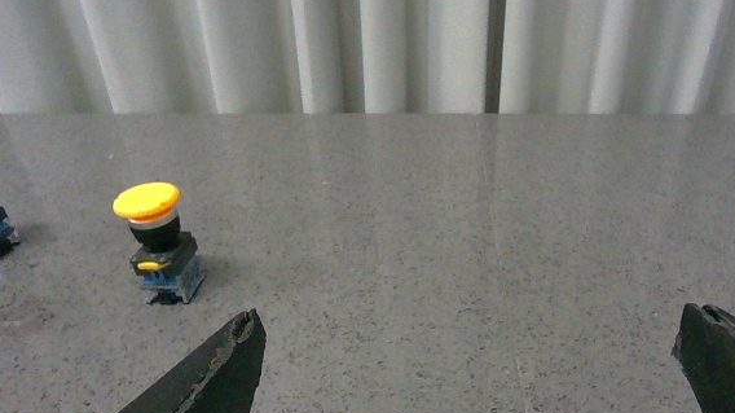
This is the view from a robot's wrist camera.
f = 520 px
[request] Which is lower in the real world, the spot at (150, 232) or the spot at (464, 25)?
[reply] spot at (150, 232)
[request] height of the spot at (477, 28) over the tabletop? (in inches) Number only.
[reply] 4.1
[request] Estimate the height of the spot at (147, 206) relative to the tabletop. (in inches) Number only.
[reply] 3.0
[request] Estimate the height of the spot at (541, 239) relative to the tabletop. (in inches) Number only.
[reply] 0.0
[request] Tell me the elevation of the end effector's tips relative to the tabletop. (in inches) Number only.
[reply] 6.4
